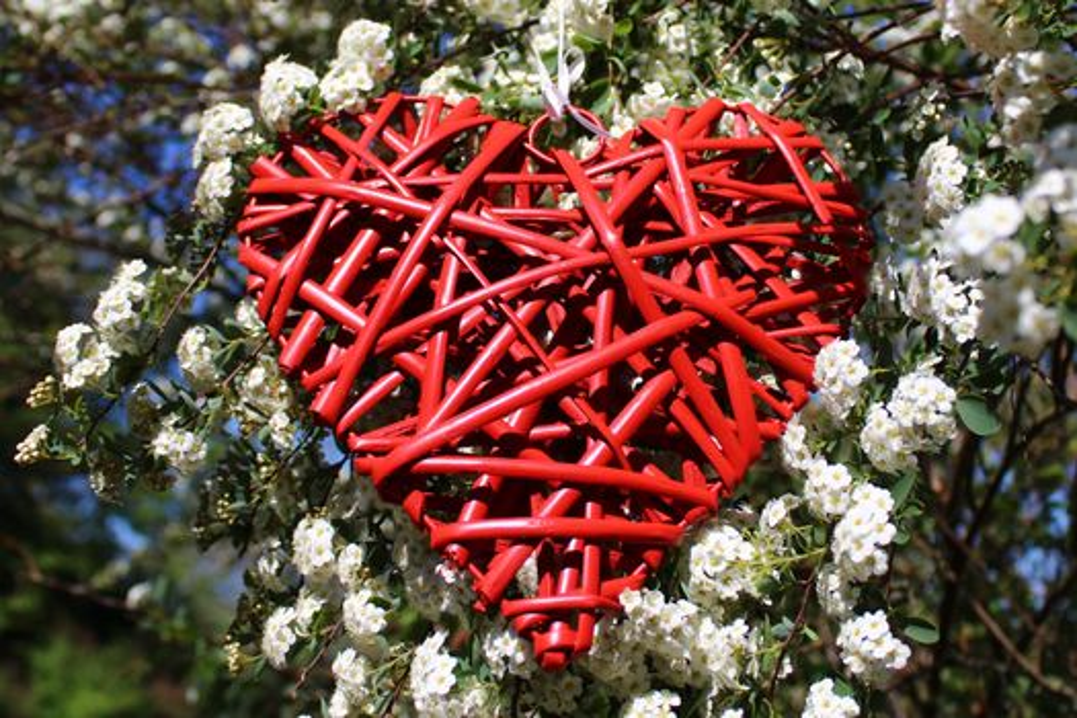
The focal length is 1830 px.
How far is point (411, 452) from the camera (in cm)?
55.2
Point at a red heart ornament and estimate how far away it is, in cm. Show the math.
Pixel: (552, 329)
Endpoints: (263, 310), (835, 335)
Span in pixels = √((835 − 263)² + (335 − 310)²) = 573 px
True span ≈ 18.3 cm
Distance from the camera = focal length × true span ÷ span in pixels = 1830 × 18.3 ÷ 573 = 58.4 cm
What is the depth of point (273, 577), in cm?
68.9
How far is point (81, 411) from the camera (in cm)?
65.5
